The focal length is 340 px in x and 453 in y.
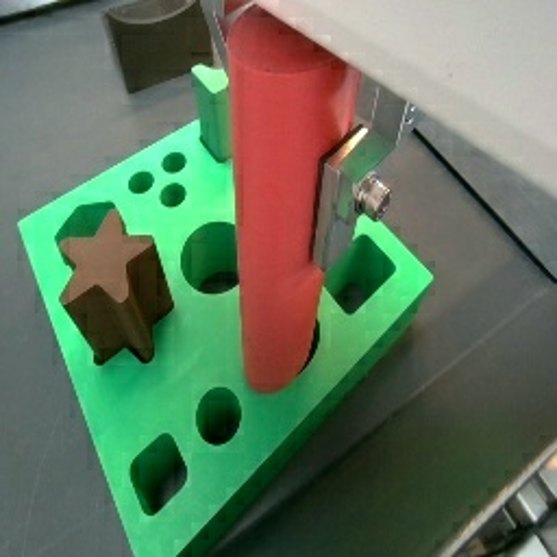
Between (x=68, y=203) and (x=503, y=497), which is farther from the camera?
(x=68, y=203)

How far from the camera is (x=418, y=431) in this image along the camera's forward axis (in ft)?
0.61

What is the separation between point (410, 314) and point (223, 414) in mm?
148

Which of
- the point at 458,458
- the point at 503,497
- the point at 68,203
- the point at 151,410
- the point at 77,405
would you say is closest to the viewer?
the point at 503,497

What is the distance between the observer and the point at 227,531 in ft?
0.71

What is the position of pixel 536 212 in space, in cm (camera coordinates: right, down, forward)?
(24.8, -4.8, 31.6)

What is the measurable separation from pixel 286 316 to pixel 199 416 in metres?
0.09

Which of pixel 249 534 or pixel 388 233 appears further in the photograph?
pixel 388 233

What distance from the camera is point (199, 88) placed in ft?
0.91

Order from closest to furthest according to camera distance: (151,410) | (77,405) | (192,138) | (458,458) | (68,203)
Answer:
1. (458,458)
2. (151,410)
3. (77,405)
4. (68,203)
5. (192,138)

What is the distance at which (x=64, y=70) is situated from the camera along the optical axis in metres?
0.46

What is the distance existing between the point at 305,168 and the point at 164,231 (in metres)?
0.18

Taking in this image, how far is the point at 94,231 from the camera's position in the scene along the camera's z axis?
0.967ft

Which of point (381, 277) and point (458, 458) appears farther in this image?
point (381, 277)

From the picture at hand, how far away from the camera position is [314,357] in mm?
218

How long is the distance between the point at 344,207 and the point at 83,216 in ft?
0.82

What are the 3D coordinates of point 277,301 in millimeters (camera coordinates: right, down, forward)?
(2, 7, 149)

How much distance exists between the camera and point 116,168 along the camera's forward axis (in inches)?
11.67

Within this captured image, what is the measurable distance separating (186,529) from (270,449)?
2.11 inches

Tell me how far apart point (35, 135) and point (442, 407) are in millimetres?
466

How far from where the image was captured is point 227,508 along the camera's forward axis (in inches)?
7.42

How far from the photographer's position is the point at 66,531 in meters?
0.22

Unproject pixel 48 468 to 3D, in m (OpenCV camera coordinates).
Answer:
(-0.155, 0.098, 0.235)
